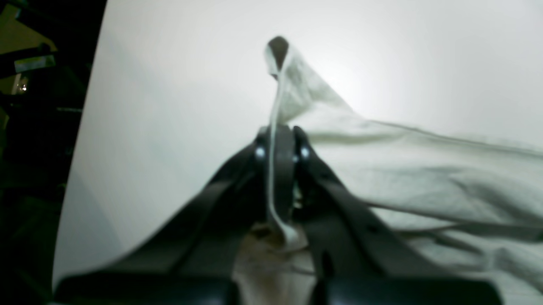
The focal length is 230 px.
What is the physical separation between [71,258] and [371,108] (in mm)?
332

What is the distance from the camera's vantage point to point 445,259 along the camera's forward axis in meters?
0.164

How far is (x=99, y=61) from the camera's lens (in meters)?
0.267

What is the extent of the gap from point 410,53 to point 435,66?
0.076 feet

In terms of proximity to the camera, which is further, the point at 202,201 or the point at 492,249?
the point at 492,249

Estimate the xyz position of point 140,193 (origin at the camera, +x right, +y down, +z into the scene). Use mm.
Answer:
(-138, 39, 233)

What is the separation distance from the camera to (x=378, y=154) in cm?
18.1

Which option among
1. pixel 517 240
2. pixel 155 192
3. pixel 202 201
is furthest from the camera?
pixel 155 192

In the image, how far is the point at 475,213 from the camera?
0.162m

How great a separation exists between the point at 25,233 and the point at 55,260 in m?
1.349

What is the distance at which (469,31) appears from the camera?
192 mm

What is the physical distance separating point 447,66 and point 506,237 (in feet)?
0.450

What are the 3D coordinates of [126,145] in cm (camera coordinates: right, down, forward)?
(-16.0, -1.0, 24.4)

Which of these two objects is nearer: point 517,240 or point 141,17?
point 517,240

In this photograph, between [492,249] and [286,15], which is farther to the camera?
[286,15]

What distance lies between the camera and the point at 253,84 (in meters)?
0.226

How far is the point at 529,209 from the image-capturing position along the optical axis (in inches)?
6.00

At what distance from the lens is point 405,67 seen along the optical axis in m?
0.199

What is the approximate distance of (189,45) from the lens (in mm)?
248

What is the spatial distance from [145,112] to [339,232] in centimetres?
24.7

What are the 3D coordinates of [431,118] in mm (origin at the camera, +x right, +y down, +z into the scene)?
(128, -30, 189)

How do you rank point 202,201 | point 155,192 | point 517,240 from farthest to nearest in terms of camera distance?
point 155,192 > point 517,240 > point 202,201

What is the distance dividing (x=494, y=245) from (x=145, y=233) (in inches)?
11.33
